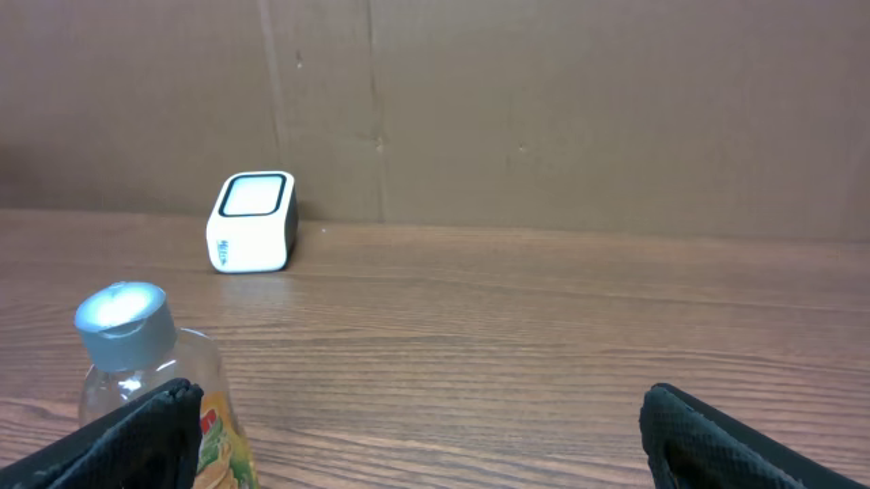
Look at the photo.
**what depth is the shiny cap at (125, 325) at
Use centimetres.**
17.3

**If I wanted my jaws lined up with the shiny cap at (125, 325), how far would I slide sideways (centimetres)? Positive means right.**
-12.2

